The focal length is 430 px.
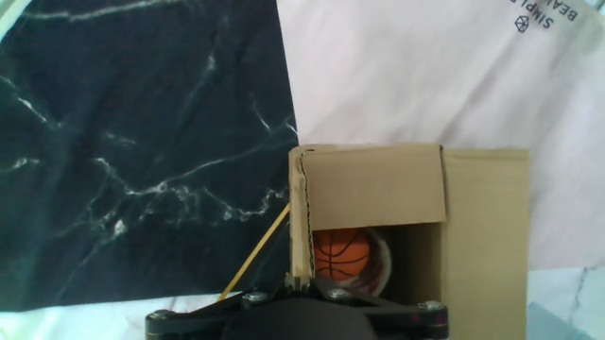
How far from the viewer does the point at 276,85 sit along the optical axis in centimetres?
44.4

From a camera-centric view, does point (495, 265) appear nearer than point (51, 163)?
Yes

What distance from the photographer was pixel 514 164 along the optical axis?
29.4cm

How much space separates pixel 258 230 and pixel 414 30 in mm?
267

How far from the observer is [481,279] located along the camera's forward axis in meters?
0.300

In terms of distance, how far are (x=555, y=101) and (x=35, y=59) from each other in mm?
542

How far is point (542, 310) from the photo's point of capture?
17.78 inches

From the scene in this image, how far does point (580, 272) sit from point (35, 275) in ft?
1.895

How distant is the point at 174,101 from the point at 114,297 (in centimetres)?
20.9

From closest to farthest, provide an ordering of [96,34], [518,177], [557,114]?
[518,177] → [96,34] → [557,114]

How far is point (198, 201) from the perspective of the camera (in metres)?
0.442

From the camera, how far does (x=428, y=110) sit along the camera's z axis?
455 millimetres

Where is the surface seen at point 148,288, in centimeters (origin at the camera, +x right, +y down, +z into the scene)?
(-16.1, 12.6, 44.1)

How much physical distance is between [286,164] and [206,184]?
0.281ft

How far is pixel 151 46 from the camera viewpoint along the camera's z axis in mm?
433

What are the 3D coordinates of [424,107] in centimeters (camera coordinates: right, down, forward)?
(12.7, -6.3, 45.4)

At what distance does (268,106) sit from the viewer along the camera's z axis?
17.47 inches

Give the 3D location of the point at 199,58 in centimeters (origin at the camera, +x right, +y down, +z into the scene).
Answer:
(-10.8, -11.0, 43.6)

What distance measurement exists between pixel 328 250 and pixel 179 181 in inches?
6.71

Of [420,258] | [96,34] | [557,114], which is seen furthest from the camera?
[557,114]

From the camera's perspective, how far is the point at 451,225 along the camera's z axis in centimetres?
30.5

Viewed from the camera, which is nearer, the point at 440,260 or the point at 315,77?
the point at 440,260

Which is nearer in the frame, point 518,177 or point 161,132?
point 518,177
